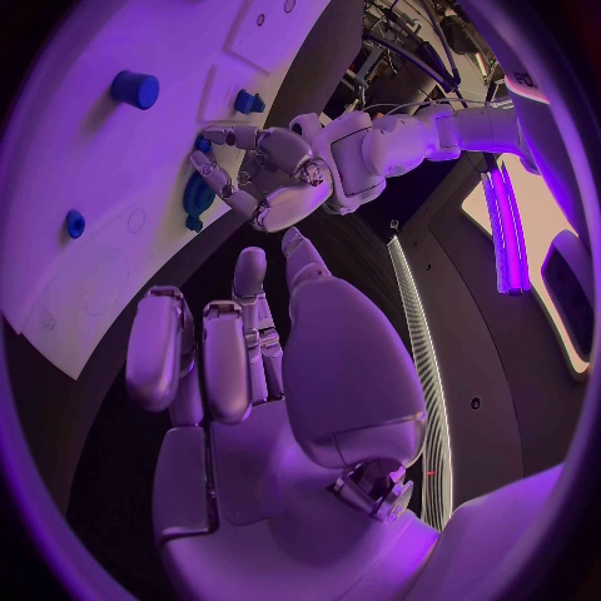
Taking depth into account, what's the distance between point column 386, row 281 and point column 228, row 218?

6 ft

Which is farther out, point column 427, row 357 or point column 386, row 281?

Point column 386, row 281

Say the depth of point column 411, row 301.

6 ft

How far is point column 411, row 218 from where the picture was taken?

8 ft

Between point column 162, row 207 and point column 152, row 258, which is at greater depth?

Point column 152, row 258

